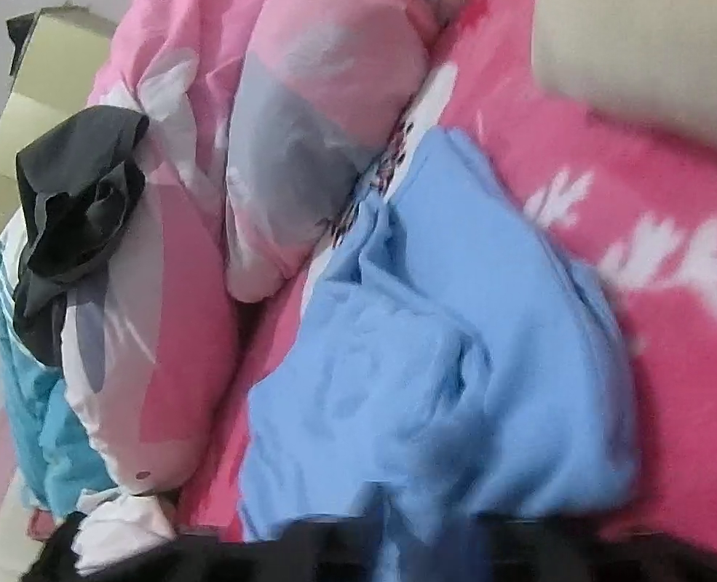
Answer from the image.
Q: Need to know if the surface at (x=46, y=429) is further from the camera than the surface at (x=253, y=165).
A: yes
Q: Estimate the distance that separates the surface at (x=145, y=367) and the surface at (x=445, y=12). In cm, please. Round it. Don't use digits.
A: forty-four centimetres
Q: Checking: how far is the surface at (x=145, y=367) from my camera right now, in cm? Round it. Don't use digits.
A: fifty-three centimetres
